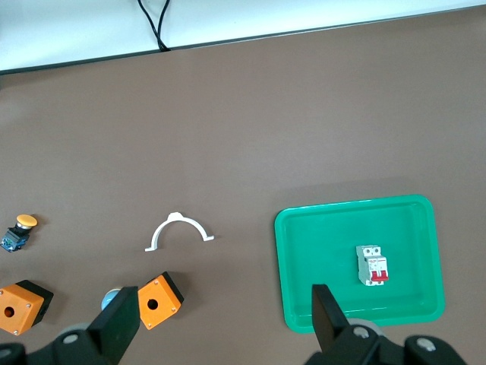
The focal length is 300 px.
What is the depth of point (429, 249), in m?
0.610
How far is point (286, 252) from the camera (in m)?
0.636
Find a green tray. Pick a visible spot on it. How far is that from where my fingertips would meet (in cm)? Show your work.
Where the fingertips would meet: at (225, 290), depth ≈ 16.4 cm
Green tray: at (317, 237), depth ≈ 64.1 cm
Ahead = object depth − fingertip depth = 64.1 − 16.4 = 47.7 cm
Right of the fingertips ≈ 17.0 cm
Down from the fingertips ≈ 5.8 cm
Distance = √(ahead² + right² + down²) = √(47.7² + 17.0² + 5.8²) = 51.0 cm
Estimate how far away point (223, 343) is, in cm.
64.0
